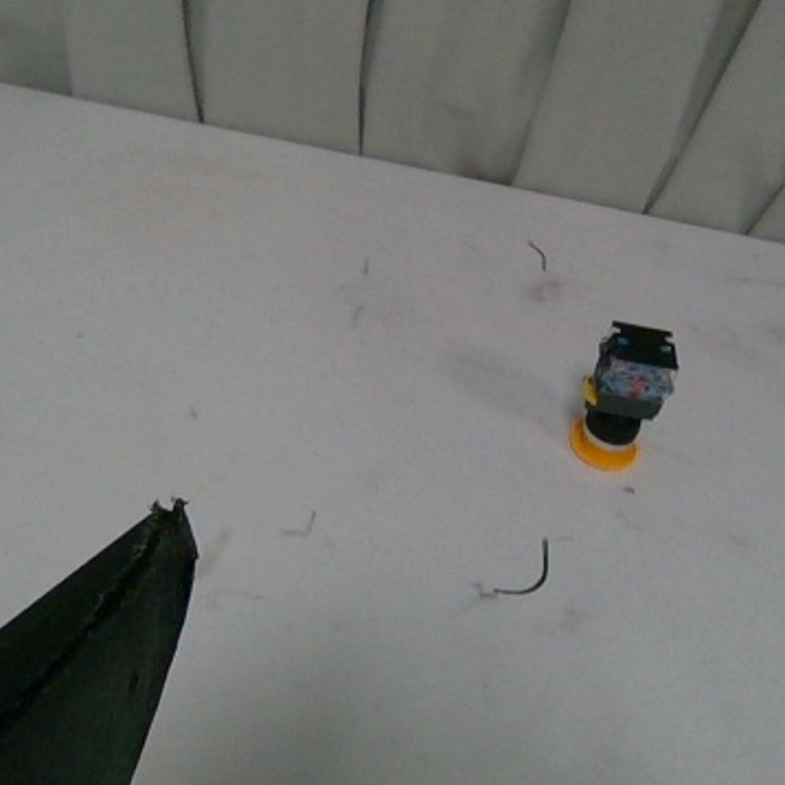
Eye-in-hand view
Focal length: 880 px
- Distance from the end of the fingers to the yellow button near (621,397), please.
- 0.346 m
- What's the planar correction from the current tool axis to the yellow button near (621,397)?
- 0.074 m to the right and 0.179 m down
